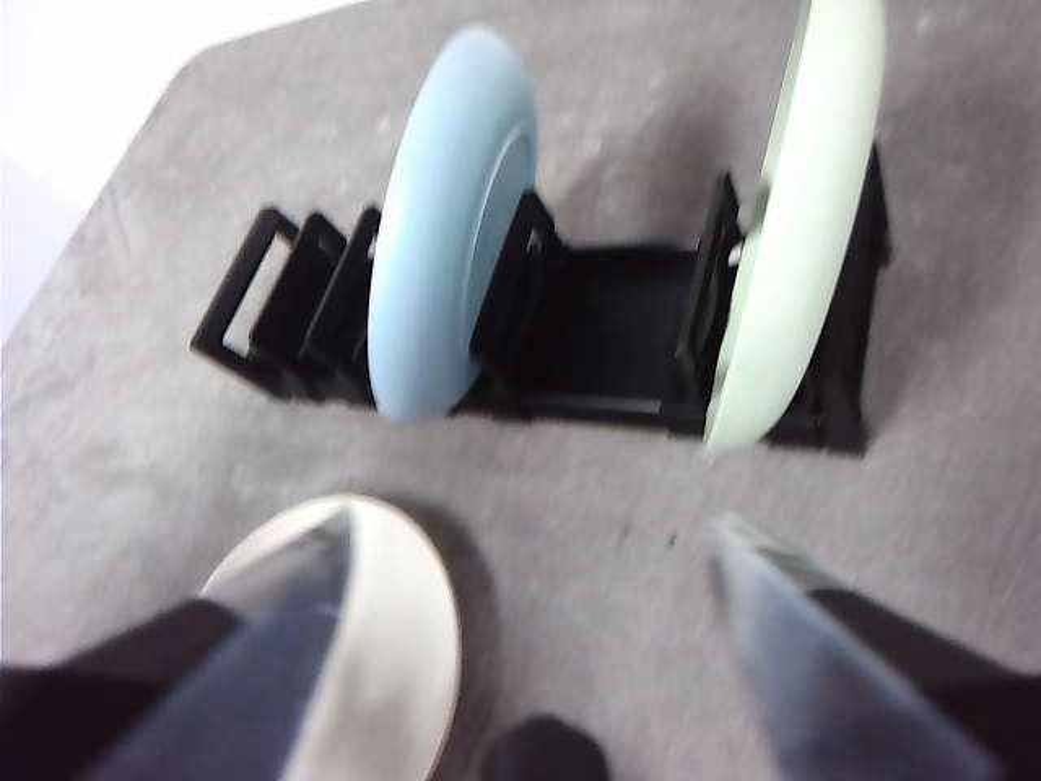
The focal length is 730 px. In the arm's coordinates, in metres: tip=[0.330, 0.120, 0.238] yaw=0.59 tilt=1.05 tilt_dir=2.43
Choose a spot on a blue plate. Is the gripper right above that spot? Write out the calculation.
Blue plate: pixel (448, 228)
Spot straight below the gripper: (754, 744)
Offset right in the picture ≈ -0.063 m
Offset up in the picture ≈ 0.163 m
Picture right, in the arm's axes = (cos(yaw), sin(yaw)) = (cos(0.59), sin(0.59)) = (0.831, 0.556)
Picture up, in the arm's axes = (-sin(yaw), cos(yaw)) = (-0.556, 0.831)
Move = offset right × picture right + offset up × picture up = -0.063 × (0.831, 0.556) + 0.163 × (-0.556, 0.831) = (-0.143, 0.100) m
New position = tip + move = (0.330, 0.120) + (-0.143, 0.100) = (0.187, 0.220) m
Length of the move = √((-0.143)² + 0.100²) = 0.174 m
Lined up (within 0.02 m)? 0.174 ≥ 0.02, so no
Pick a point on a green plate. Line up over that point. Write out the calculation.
Green plate: pixel (797, 213)
Spot straight below the gripper: (754, 744)
Offset right in the picture ≈ 0.061 m
Offset up in the picture ≈ 0.106 m
Picture right, in the arm's axes = (cos(yaw), sin(yaw)) = (cos(0.59), sin(0.59)) = (0.831, 0.556)
Picture up, in the arm's axes = (-sin(yaw), cos(yaw)) = (-0.556, 0.831)
Move = offset right × picture right + offset up × picture up = 0.061 × (0.831, 0.556) + 0.106 × (-0.556, 0.831) = (-0.008, 0.122) m
New position = tip + move = (0.330, 0.120) + (-0.008, 0.122) = (0.322, 0.242) m
Length of the move = √((-0.008)² + 0.122²) = 0.122 m
Lined up before moving (within 0.02 m)? 0.122 ≥ 0.02, so no
